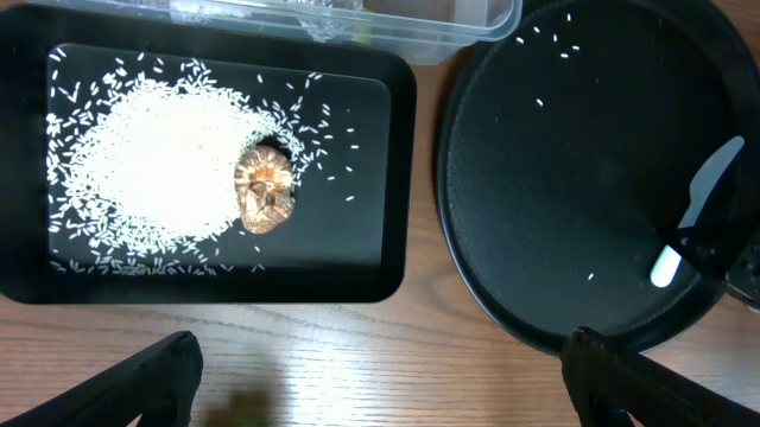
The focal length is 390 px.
Estimate how far from the lens the shallow black rectangular tray located at [334, 254] is. I need it in cm. No need to be exact. Write numbers in words.
Answer:
thirty-two centimetres
Which direction and how far sideways to align the fingertips with the shallow black rectangular tray located at [334, 254] (cm)? No need to be exact. Write numbers in words.
Answer:
left four centimetres
